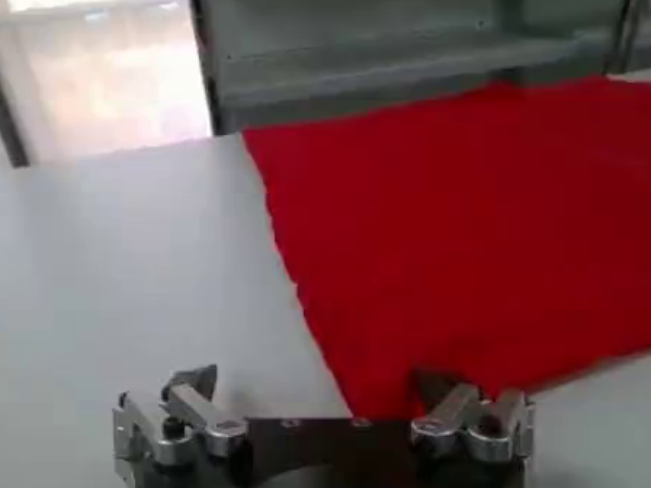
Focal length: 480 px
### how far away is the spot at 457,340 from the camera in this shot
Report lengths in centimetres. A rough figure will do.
Approximately 25 centimetres.

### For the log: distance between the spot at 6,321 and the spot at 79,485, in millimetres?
~153 millimetres

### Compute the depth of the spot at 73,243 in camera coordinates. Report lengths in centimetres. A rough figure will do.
Around 38 centimetres.

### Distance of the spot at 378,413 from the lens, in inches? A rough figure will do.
The depth is 8 inches.

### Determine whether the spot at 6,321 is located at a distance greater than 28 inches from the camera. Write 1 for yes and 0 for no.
0

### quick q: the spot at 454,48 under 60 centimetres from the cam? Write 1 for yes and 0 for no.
0

